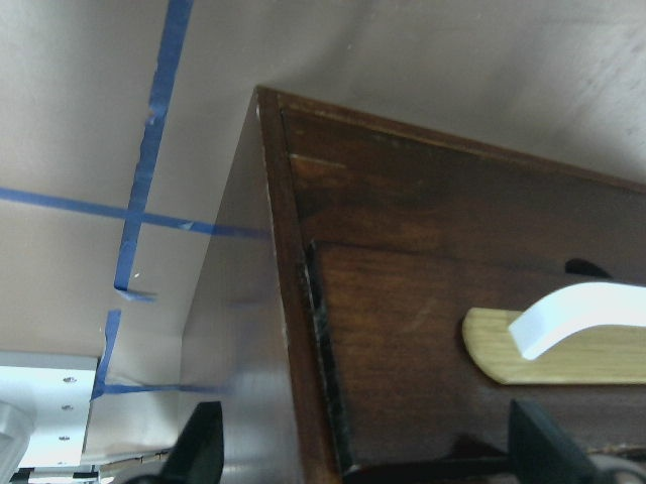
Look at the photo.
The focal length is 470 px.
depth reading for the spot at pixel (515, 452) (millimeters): 141
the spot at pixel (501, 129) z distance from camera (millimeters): 297
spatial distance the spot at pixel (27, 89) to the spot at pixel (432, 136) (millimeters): 218
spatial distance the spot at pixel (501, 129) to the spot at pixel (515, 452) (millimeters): 214
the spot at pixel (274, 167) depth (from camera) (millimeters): 203
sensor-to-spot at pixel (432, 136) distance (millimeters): 282
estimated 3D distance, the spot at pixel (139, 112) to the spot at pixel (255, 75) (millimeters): 66
